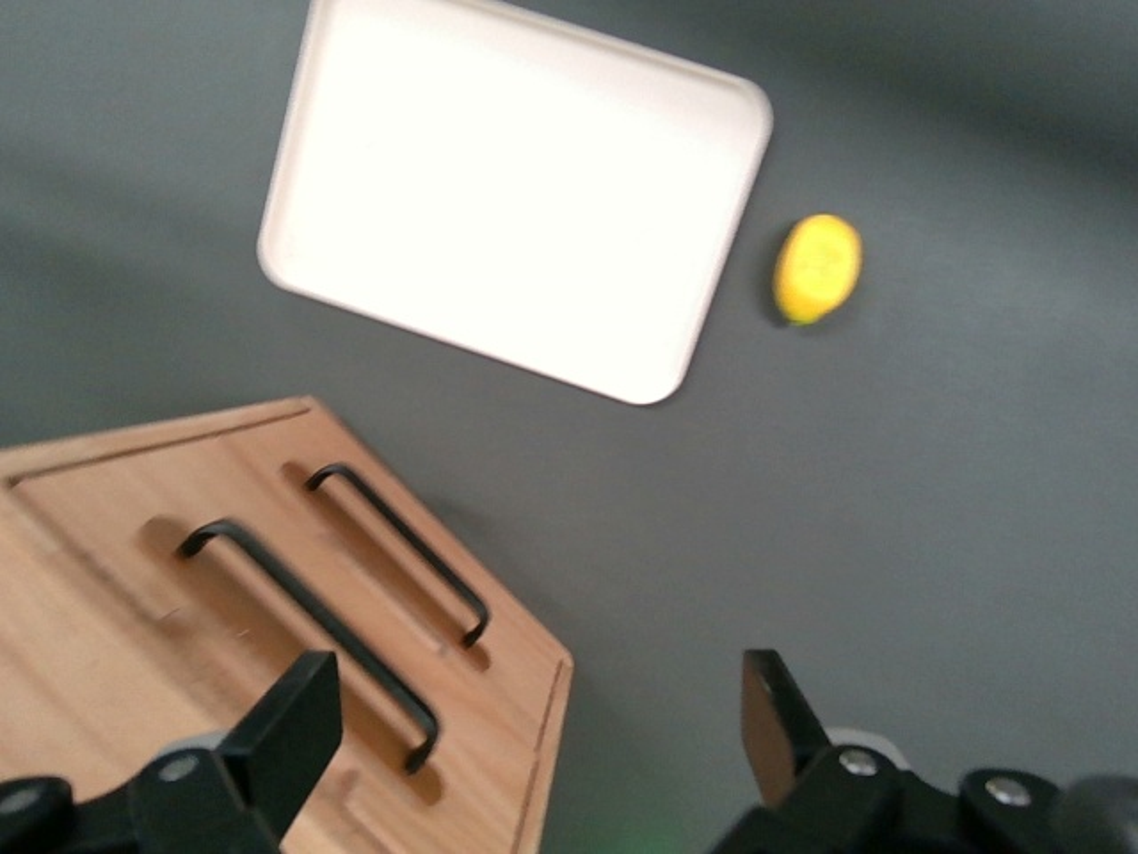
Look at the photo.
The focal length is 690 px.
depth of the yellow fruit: 52.1 centimetres.
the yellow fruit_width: 6.1 centimetres.
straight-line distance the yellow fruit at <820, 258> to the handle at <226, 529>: 44.1 centimetres.
